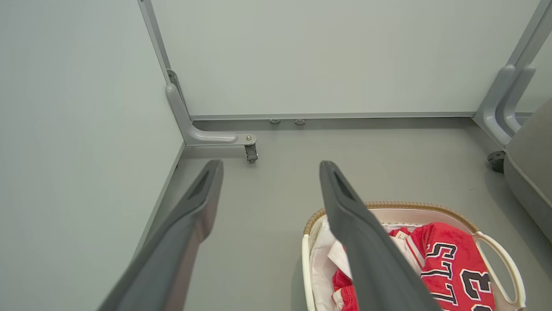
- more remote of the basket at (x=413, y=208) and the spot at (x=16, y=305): the basket at (x=413, y=208)
